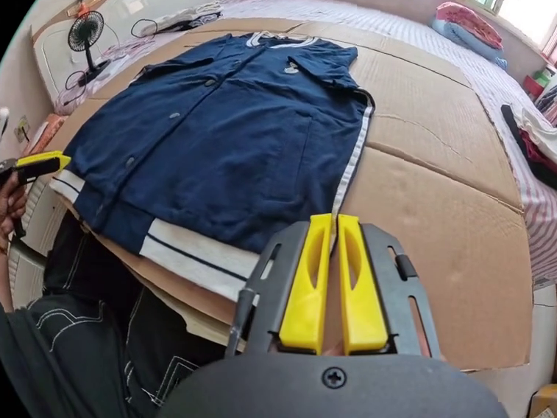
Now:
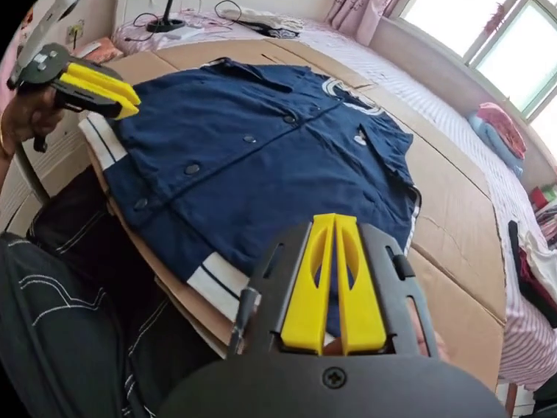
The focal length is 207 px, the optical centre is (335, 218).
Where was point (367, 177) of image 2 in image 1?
[301, 97]
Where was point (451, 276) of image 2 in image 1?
[433, 167]
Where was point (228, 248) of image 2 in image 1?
[165, 210]
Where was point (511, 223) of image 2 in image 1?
[504, 108]
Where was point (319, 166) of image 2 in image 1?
[244, 106]
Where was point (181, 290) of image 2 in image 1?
[139, 264]
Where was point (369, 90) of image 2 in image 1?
[302, 28]
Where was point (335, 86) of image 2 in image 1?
[261, 37]
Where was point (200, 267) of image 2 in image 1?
[147, 236]
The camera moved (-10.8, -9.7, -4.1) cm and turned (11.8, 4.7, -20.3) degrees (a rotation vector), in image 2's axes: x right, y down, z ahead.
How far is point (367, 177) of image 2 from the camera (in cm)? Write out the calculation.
Same point in image 1: (301, 97)
Lens distortion: too large to triangulate
Estimated depth ≈ 50.5 cm
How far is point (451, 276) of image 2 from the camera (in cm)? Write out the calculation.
Same point in image 1: (433, 167)
Lens distortion: too large to triangulate
Estimated depth ≈ 46.0 cm
